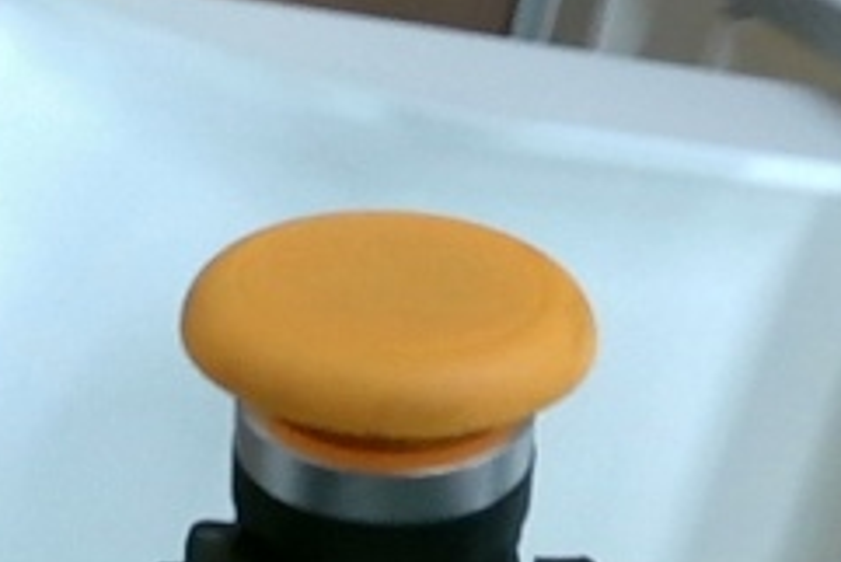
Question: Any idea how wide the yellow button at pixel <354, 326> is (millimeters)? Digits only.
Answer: 38

